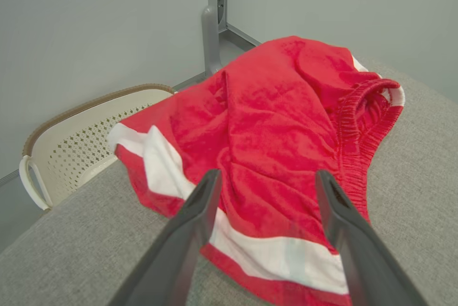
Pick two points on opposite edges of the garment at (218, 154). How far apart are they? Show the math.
Actual size ≈ 19.3 cm
Edge pixels: (113, 129), (365, 190)
Size in the image = √((365 − 113)² + (190 − 129)²) = 259 px
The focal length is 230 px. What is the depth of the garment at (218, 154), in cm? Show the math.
Depth = focal length × actual size / size in the image = 230 × 19.3 / 259 = 17.1 cm
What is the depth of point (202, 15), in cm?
52.5
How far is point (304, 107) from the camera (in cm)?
19.2
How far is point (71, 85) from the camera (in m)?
0.418
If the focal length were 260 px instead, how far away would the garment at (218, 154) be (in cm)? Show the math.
Depth = focal length × actual size / size in the image = 260 × 19.3 / 259 = 19.4 cm
